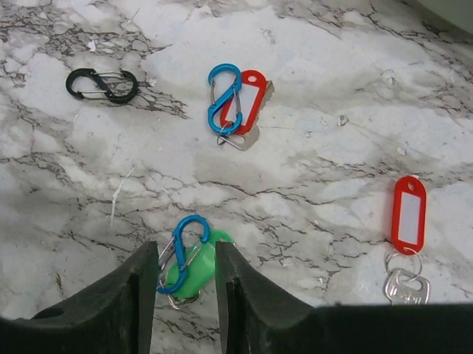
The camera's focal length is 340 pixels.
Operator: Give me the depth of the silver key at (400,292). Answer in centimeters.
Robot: Around 19.6 cm.
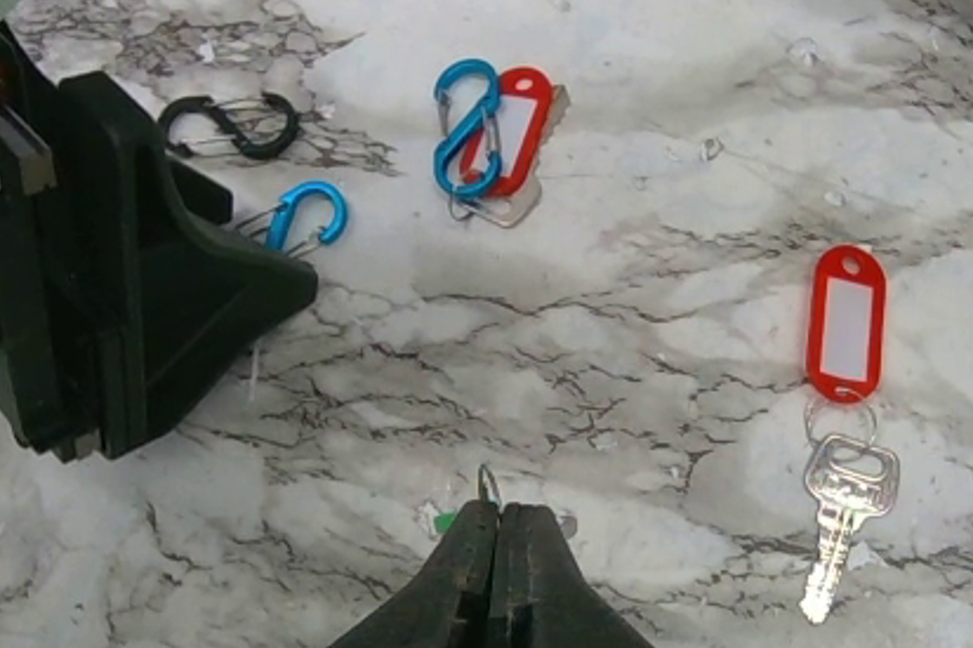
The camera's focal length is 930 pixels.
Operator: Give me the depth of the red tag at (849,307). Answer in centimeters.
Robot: Around 27.1 cm.
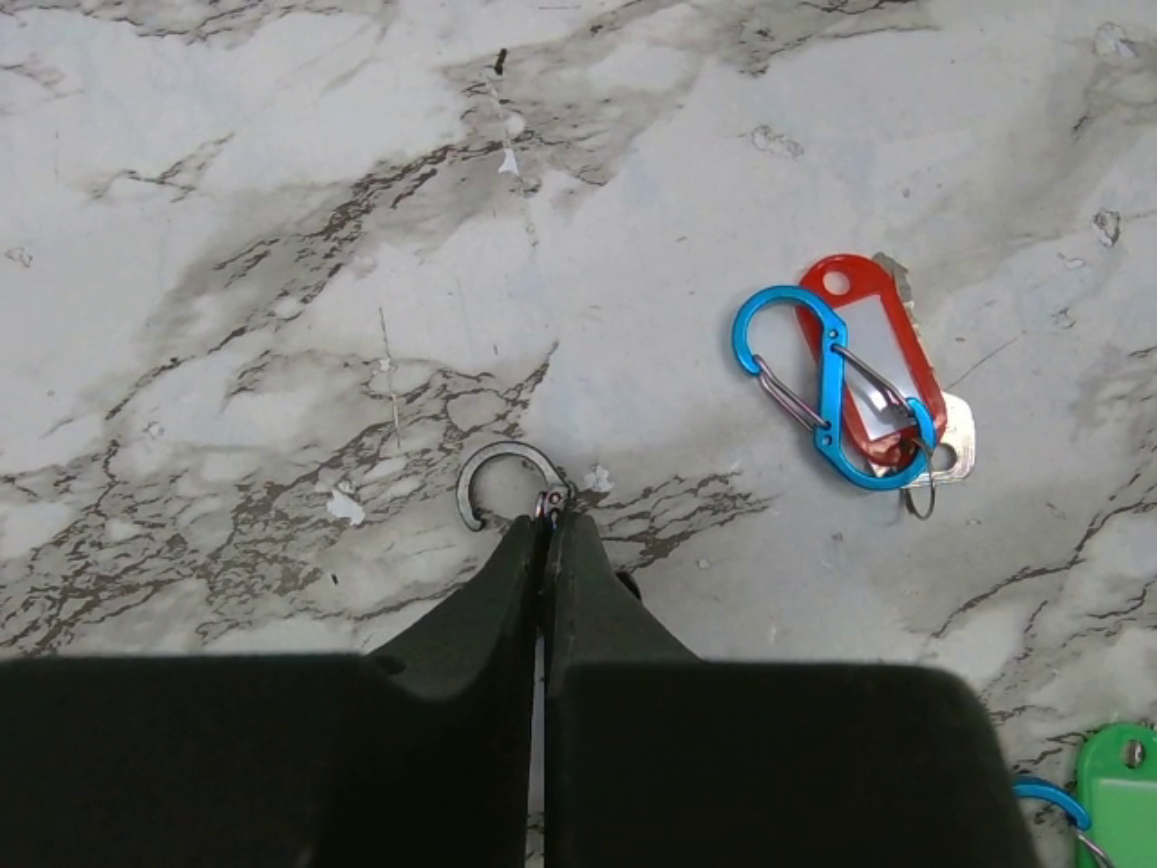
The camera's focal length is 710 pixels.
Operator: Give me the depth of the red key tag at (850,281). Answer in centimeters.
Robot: Around 15.7 cm.
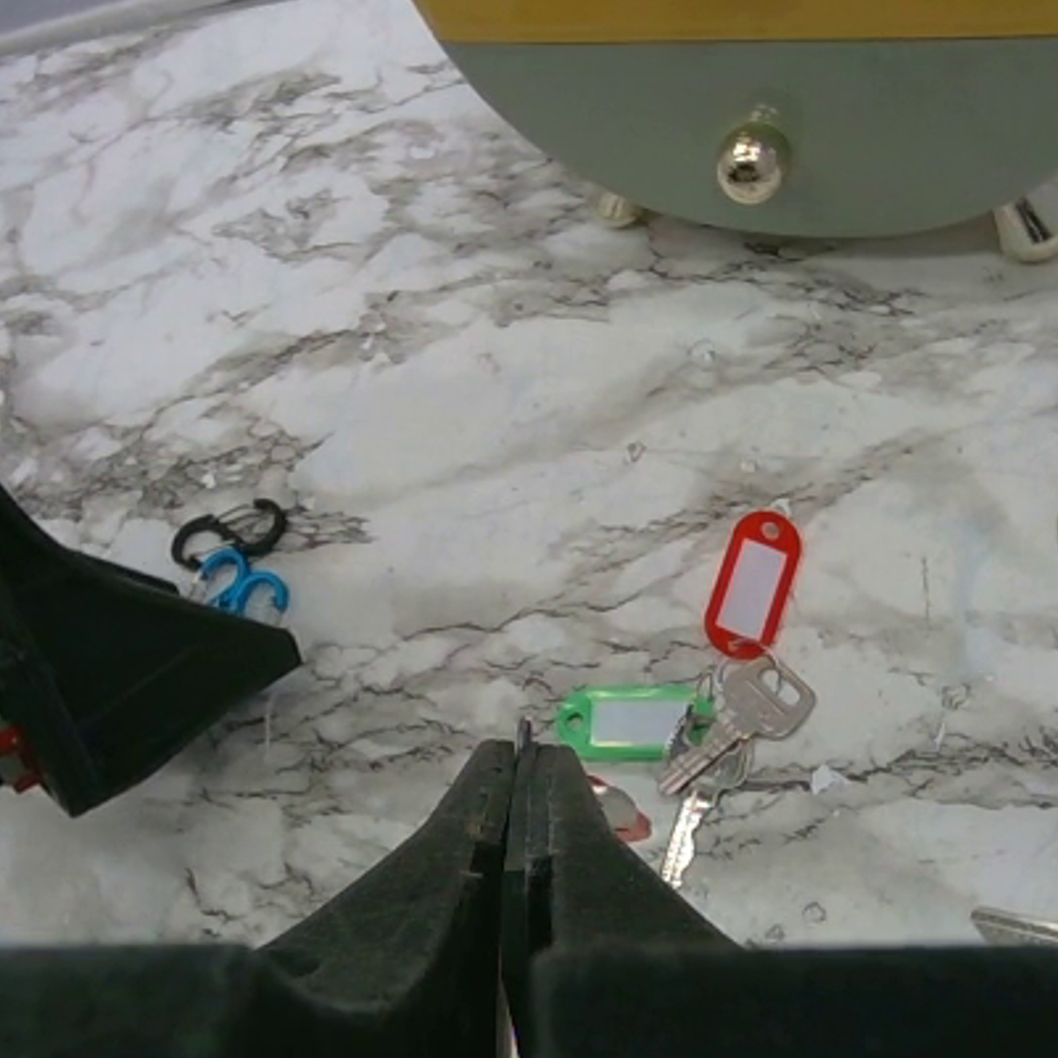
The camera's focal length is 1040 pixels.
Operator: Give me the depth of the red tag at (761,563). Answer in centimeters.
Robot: Around 32.0 cm.
